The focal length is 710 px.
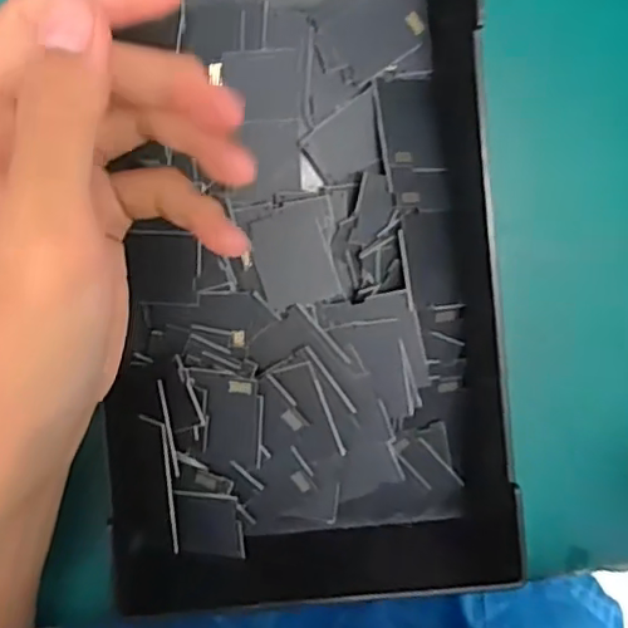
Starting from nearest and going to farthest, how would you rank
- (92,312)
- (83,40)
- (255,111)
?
(83,40) < (92,312) < (255,111)

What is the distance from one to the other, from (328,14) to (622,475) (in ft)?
0.86

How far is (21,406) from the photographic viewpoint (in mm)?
187

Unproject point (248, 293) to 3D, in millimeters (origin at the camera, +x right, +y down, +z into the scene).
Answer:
(-29, -10, 299)

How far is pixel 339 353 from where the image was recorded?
1.002 feet

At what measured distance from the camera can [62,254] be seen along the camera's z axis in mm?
163

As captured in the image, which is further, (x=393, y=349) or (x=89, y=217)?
(x=393, y=349)

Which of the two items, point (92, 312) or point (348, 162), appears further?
point (348, 162)

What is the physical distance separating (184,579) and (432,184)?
196mm

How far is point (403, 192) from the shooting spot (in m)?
0.30

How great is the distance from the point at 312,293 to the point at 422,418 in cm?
7.5

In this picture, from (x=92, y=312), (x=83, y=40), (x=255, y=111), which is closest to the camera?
(x=83, y=40)

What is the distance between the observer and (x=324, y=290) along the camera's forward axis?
305 millimetres

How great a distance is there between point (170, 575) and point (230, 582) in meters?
0.03

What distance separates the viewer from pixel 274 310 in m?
0.30

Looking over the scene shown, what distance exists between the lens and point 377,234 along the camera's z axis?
305 mm

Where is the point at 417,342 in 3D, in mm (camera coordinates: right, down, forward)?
(40, 9, 308)

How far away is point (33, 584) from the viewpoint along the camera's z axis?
27.6 centimetres

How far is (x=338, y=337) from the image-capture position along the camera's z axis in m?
0.31

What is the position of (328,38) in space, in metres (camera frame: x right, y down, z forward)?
(0.006, -0.122, 0.300)

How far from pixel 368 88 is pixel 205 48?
7.3cm

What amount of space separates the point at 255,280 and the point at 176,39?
0.11 m

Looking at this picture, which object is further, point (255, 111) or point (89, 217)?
point (255, 111)
